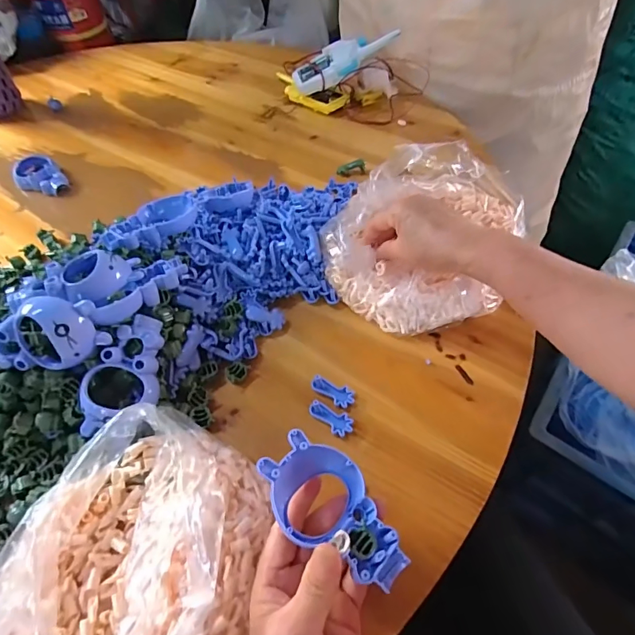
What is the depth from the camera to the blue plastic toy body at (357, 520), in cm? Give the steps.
Opposite edges: (262, 457), (388, 593)
Physical size parallel to the image plane ≈ 11.6 cm
Size in pixels = √((388 - 262)² + (593 - 457)²) = 185 px
Focal length ≈ 430 px
Distance from the camera = focal length × physical size / size in pixels = 430 × 11.6 / 185 = 27.0 cm
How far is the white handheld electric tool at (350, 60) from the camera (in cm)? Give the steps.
Opposite edges: (305, 95), (396, 29)
Physical size parallel to the image plane ≈ 17.3 cm
Size in pixels = √((396 - 305)² + (95 - 29)²) = 112 px
Distance from the camera = focal length × physical size / size in pixels = 430 × 17.3 / 112 = 66.4 cm
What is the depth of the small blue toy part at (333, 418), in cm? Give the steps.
Opposite edges: (313, 400), (352, 432)
Physical size parallel to the image plane ≈ 4.3 cm
Size in pixels = √((352 - 313)² + (432 - 400)²) = 50 px
Distance from the camera = focal length × physical size / size in pixels = 430 × 4.3 / 50 = 37.0 cm
